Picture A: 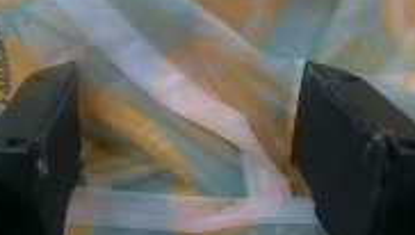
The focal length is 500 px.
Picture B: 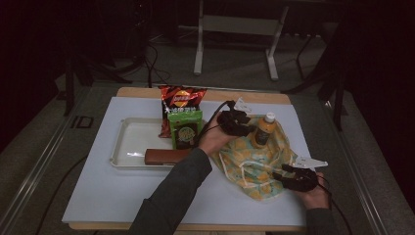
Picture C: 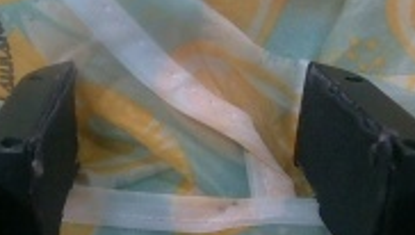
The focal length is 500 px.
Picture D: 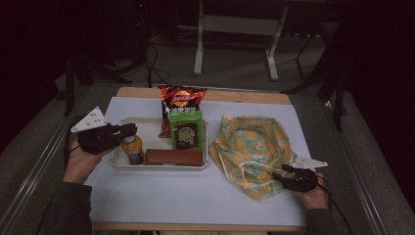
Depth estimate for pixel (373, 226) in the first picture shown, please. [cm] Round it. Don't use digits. Seven centimetres
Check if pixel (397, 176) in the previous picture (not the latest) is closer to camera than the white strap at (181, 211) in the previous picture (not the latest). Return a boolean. True
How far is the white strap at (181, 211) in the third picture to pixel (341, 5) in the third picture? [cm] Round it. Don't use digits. Seven centimetres
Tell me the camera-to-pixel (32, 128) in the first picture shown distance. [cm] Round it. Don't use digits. Seven centimetres
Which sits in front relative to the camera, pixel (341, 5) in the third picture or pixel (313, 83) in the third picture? Pixel (313, 83) in the third picture
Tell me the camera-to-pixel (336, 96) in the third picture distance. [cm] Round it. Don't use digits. Nine centimetres
